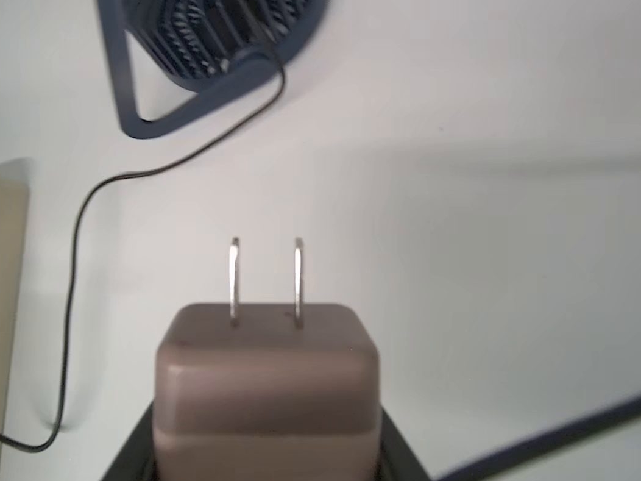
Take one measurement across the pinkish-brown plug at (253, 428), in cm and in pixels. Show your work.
Physical size ≈ 4.0 cm
Edge pixels: (153, 428), (379, 428)
Size in pixels = 379 − 153 = 226 px
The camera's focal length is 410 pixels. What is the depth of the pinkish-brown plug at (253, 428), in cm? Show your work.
Distance from the camera = focal length × physical size / size in pixels = 410 × 4.0 / 226 = 7.3 cm
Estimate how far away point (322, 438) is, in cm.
7.1
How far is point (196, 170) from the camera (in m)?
0.249
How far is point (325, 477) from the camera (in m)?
0.072
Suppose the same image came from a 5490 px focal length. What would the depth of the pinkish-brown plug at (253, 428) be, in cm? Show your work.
Distance from the camera = focal length × physical size / size in pixels = 5490 × 4.0 / 226 = 97.2 cm
